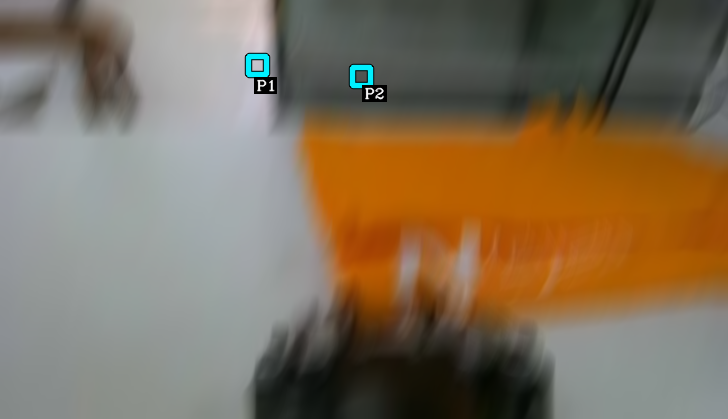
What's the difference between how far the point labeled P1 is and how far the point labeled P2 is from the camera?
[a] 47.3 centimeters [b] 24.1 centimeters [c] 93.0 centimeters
a

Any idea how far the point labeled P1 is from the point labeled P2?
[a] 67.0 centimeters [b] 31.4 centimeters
a

